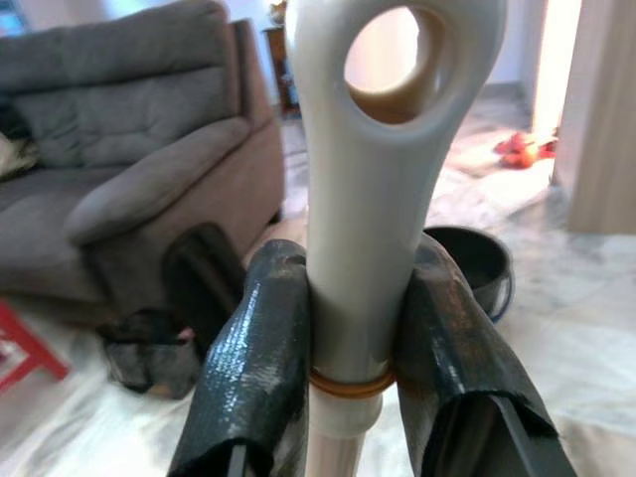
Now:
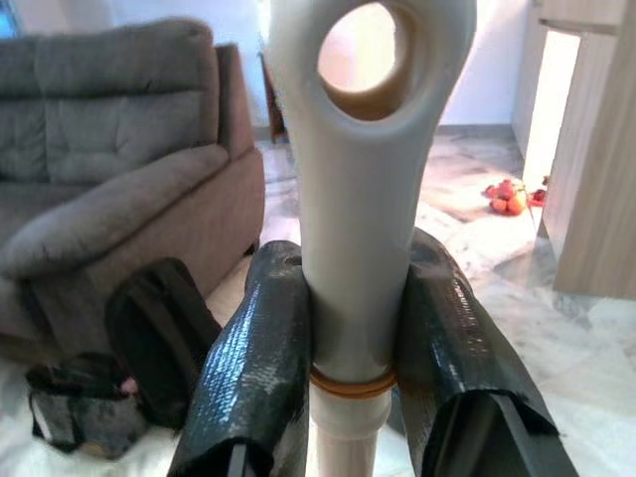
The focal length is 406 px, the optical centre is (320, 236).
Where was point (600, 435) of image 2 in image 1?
[613, 350]
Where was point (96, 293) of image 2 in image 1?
[152, 253]
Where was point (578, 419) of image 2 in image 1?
[593, 339]
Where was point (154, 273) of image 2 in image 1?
[199, 234]
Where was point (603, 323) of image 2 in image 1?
[615, 257]
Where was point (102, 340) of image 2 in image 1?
[159, 295]
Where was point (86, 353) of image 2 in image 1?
[145, 309]
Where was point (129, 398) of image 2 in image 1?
[187, 346]
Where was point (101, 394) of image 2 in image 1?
[164, 342]
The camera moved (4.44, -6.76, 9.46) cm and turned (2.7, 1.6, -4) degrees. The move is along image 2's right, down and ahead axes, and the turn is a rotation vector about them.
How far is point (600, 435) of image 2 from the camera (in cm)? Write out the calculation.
Match in image 1: (613, 350)
Lens distortion: small
With the camera's turn undone = (613, 350) rotated by (-2.7, -1.6, 4) degrees = (591, 388)
Shift in y = 388 - 435 = -47 px
Pixels from centre = 388 - 236 = 152 px
Depth = (focal length × move down - pixels from centre × move ahead) / shift = (406 × (-6.76) - 152 × 9.46) / (-47) = (-2744.56 - 1437.92) / (-47) = -4182.48 / (-47) = 89.0 cm
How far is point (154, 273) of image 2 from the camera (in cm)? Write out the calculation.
Match in image 1: (199, 234)
Lens distortion: small
With the camera's turn undone = (199, 234) rotated by (-2.7, -1.6, 4) degrees = (186, 244)
Shift in x = 186 - 154 = 32 px
Pixels from centre = 186 - 320 = -134 px
Depth = (focal length × move right - pixels from centre × move ahead) / shift = (406 × 4.44 - (-134) × 9.46) / 32 = (1802.64 - (-1267.64)) / 32 = 3070.28 / 32 = 95.9 cm
